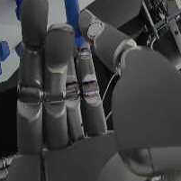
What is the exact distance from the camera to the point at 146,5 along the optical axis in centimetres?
104.2

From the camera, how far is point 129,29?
4.221 feet

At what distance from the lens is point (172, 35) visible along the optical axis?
3.287ft

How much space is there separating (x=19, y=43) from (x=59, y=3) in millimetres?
94

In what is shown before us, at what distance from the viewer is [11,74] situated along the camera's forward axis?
336 millimetres

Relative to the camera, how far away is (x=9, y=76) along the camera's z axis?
0.34m

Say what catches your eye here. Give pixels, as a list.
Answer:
- blue peg [70,13]

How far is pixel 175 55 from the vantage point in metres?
1.03

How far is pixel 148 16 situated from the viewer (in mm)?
975

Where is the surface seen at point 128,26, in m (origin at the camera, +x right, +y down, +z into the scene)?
(0.433, -0.588, 1.262)

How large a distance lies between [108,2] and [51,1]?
0.543ft

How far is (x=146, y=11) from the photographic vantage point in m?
0.96

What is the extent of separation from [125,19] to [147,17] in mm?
674

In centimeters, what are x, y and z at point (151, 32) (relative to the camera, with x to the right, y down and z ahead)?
(60.2, -45.2, 102.7)
